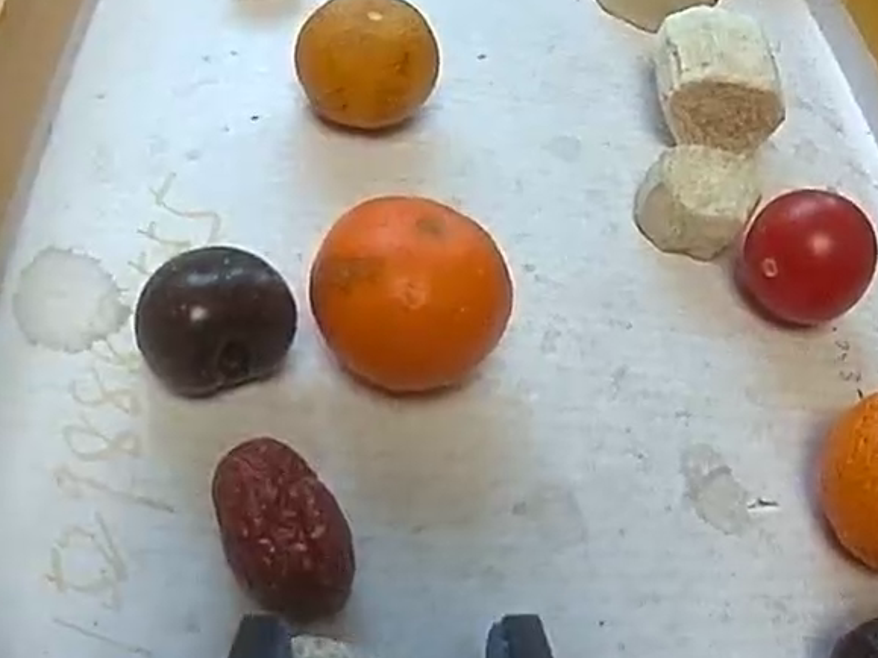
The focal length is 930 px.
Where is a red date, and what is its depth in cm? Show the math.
Pixel: (284, 525)
Opposite edges: (231, 448), (331, 615)
Span in pixels = sqrt((331 - 231)**2 + (615 - 448)**2) = 195 px
Real span ~ 3.0 cm
Distance = focal length * real span / span in pixels = 930 * 3.0 / 195 = 14.3 cm
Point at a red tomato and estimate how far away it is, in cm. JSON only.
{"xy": [805, 266], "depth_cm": 18.0}
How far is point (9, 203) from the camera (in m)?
0.18
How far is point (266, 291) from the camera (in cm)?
15.8
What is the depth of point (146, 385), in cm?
16.5
